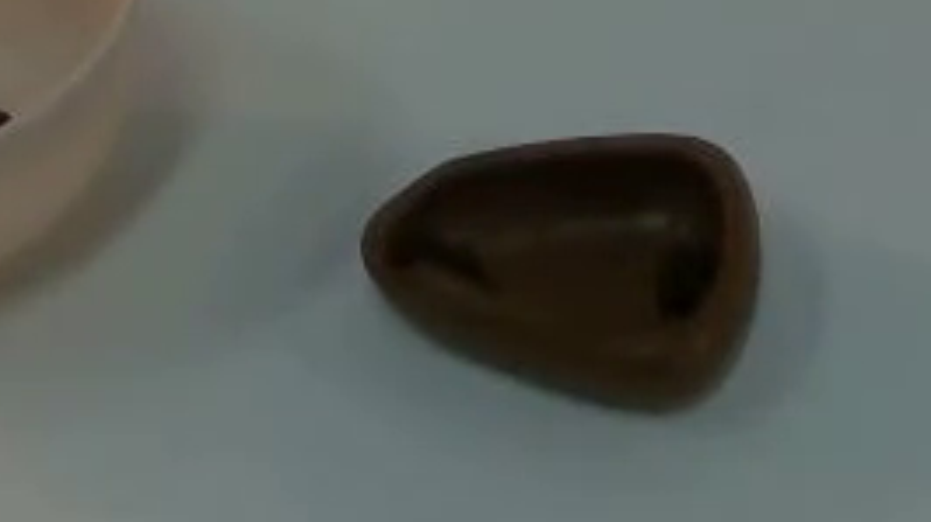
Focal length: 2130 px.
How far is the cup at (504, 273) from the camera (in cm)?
50.6
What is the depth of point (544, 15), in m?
0.589
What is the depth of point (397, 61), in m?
0.578
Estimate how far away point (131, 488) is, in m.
0.485
